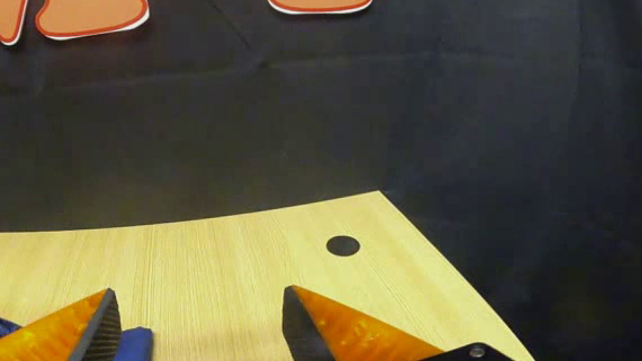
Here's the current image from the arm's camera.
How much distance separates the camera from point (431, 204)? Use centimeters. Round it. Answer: I'd estimate 80 centimeters.
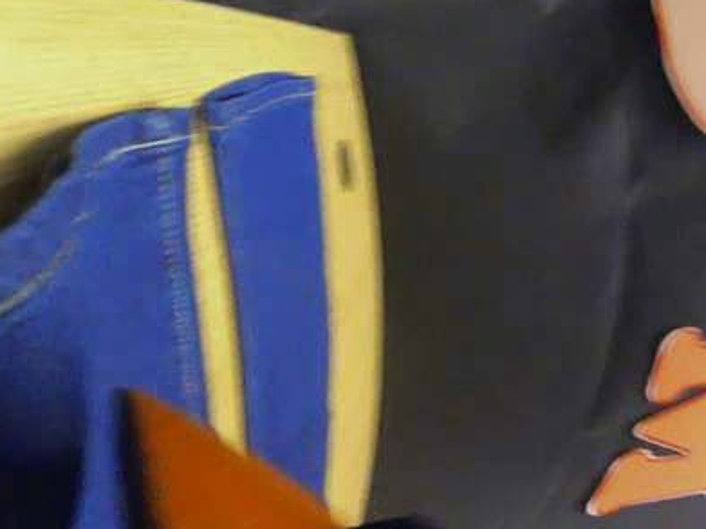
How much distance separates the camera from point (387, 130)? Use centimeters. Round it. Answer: I'd estimate 76 centimeters.
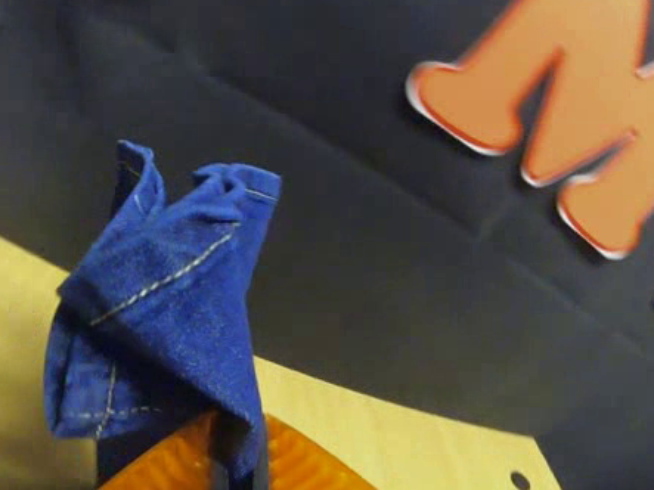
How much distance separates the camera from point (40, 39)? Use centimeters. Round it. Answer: I'd estimate 37 centimeters.
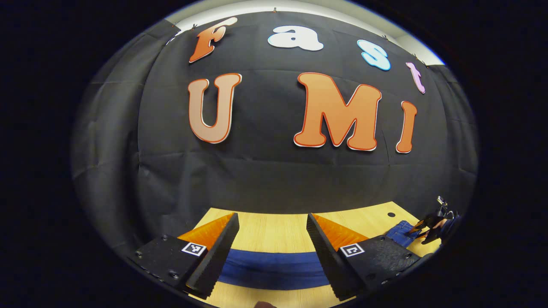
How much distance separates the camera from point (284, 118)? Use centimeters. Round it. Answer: I'd estimate 47 centimeters.
